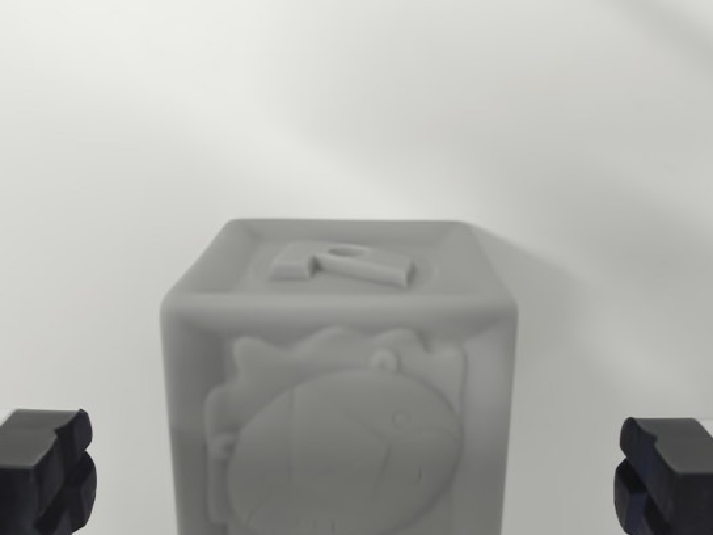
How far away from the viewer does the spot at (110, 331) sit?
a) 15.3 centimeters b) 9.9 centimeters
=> a) 15.3 centimeters
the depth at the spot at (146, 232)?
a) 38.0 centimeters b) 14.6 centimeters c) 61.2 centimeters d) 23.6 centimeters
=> b) 14.6 centimeters
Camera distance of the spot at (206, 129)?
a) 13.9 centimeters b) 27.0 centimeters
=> a) 13.9 centimeters
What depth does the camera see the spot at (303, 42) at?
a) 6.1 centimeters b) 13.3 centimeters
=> b) 13.3 centimeters
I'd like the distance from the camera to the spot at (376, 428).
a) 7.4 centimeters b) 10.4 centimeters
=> b) 10.4 centimeters
